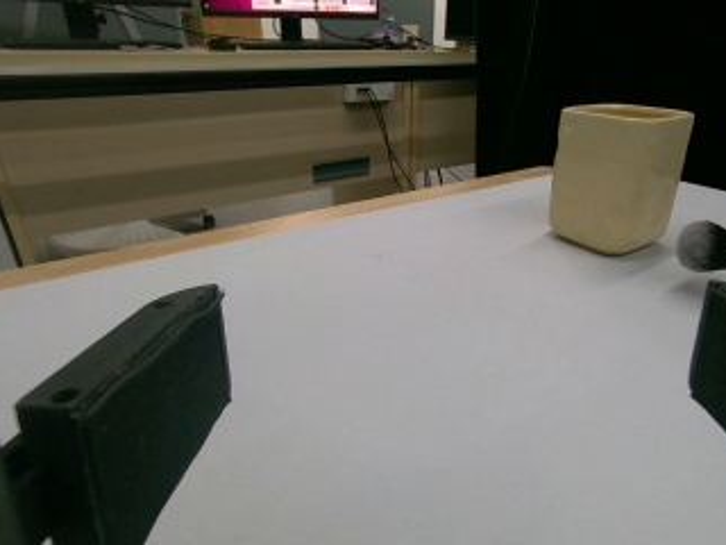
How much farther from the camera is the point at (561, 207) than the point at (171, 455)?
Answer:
about 329 mm
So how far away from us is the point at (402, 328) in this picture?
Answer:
about 303 mm
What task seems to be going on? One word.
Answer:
Grasping
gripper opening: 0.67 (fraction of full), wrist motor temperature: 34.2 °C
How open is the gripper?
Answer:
The gripper opening reads 0.67 of full.
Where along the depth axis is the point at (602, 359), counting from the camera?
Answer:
about 263 mm
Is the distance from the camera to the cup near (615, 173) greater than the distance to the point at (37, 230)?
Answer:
no
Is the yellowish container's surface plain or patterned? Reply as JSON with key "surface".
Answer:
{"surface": "plain"}
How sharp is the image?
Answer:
The image is a little soft and grainy.
